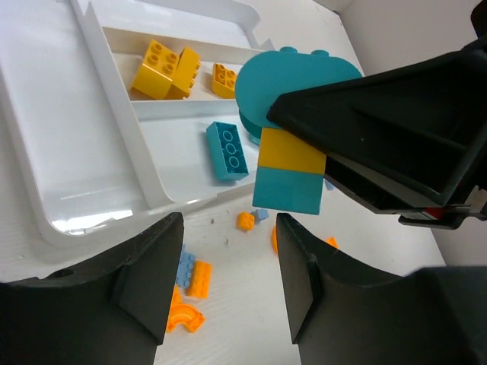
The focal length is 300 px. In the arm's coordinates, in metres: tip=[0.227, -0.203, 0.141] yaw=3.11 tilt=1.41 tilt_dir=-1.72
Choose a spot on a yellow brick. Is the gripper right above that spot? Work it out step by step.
Yellow brick: pixel (283, 151)
Where the gripper would land: (141, 269)
Error right in the picture ≈ 0.007 m
Error up in the picture ≈ 0.025 m
Picture right, in the arm's axes = (cos(yaw), sin(yaw)) = (cos(3.11), sin(3.11)) = (-1.000, 0.032)
Picture up, in the arm's axes = (-sin(yaw), cos(yaw)) = (-0.032, -1.000)
Move = error right · picture right + error up · picture up = 0.007 · (-1.000, 0.032) + 0.025 · (-0.032, -1.000) = (-0.008, -0.025) m
New position = tip + move = (0.227, -0.203) + (-0.008, -0.025) = (0.219, -0.228) m
Distance to move = √((-0.008)² + (-0.025)²) = 0.026 m
Lined up (within 0.02 m)? 0.026 ≥ 0.02, so no
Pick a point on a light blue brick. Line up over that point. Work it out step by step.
Light blue brick: pixel (222, 134)
Where the gripper would land: (141, 269)
Error right in the picture ≈ 0.058 m
Error up in the picture ≈ 0.150 m
Picture right, in the arm's axes = (cos(yaw), sin(yaw)) = (cos(3.11), sin(3.11)) = (-1.000, 0.032)
Picture up, in the arm's axes = (-sin(yaw), cos(yaw)) = (-0.032, -1.000)
Move = error right · picture right + error up · picture up = 0.058 · (-1.000, 0.032) + 0.150 · (-0.032, -1.000) = (-0.063, -0.148) m
New position = tip + move = (0.227, -0.203) + (-0.063, -0.148) = (0.164, -0.351) m
Distance to move = √((-0.063)² + (-0.148)²) = 0.161 m
Lined up to begin with (within 0.02 m)? 0.161 ≥ 0.02, so no
